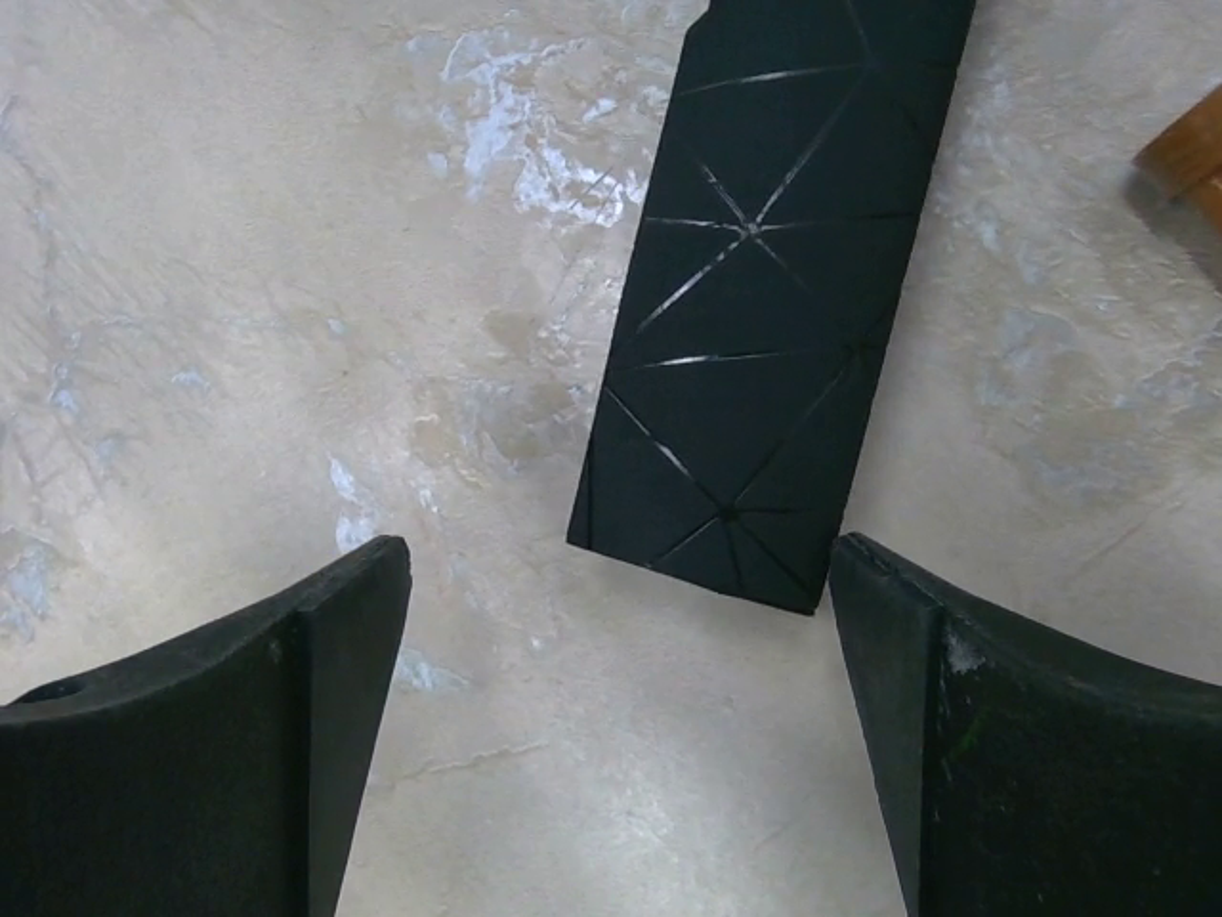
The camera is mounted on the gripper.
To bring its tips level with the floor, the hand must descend 4.1 cm.
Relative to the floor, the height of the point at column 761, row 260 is 3.7 cm.
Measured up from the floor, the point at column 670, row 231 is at 3.8 cm.
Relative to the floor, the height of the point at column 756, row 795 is 0.0 cm.
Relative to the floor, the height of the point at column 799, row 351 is 3.6 cm.
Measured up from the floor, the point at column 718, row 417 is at 3.8 cm.
